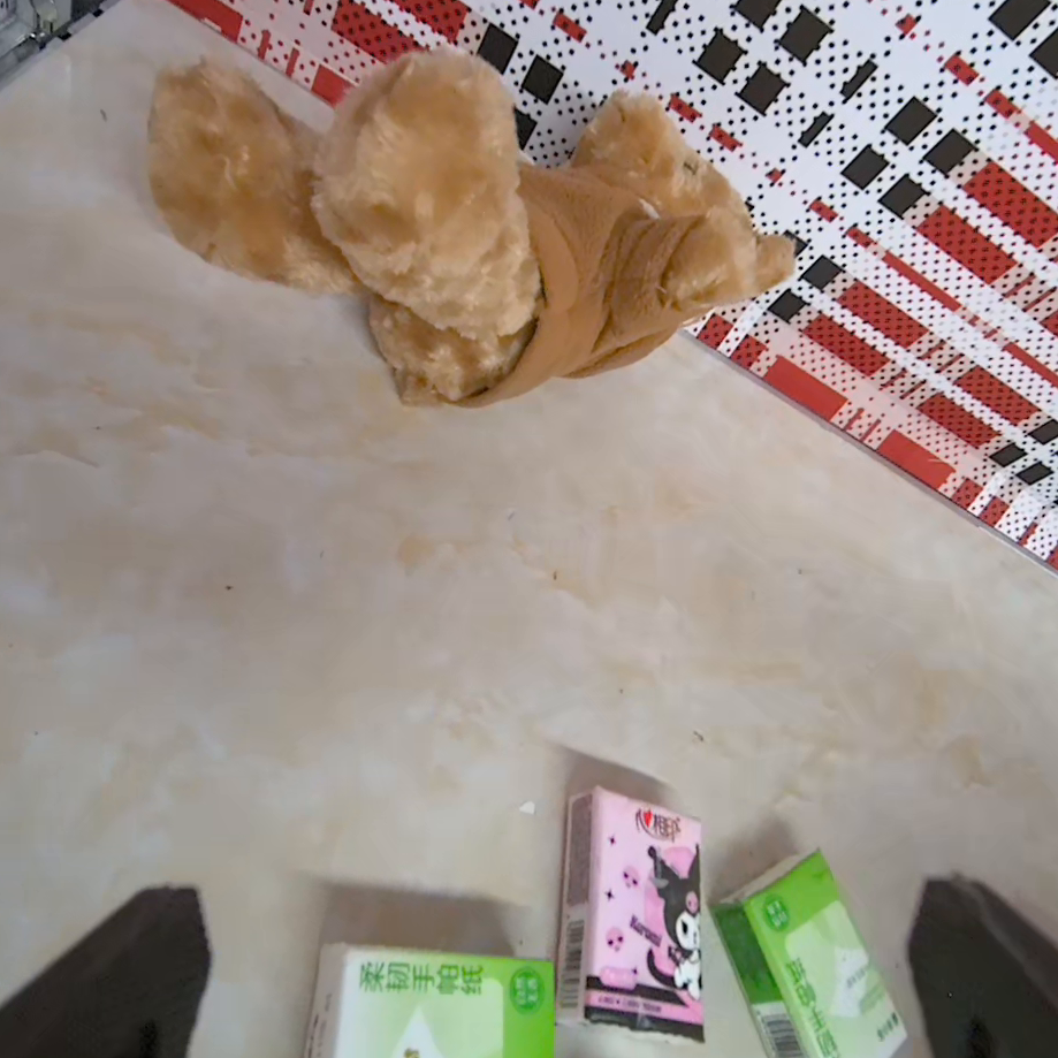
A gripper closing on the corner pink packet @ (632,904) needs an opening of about 54 millimeters.
